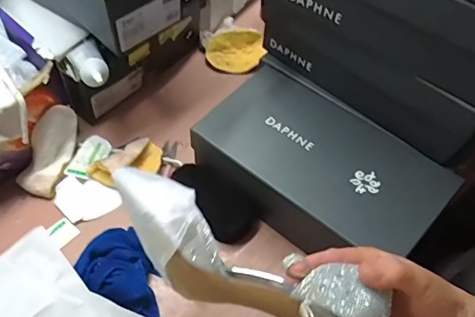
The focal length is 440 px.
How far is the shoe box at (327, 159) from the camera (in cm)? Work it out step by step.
Edges: (213, 109), (420, 238)
Actual span ≈ 32.5 cm
Span in pixels = √((420 - 213)² + (238 - 109)²) = 244 px
Distance from the camera = focal length · actual span / span in pixels = 440 · 32.5 / 244 = 58.6 cm
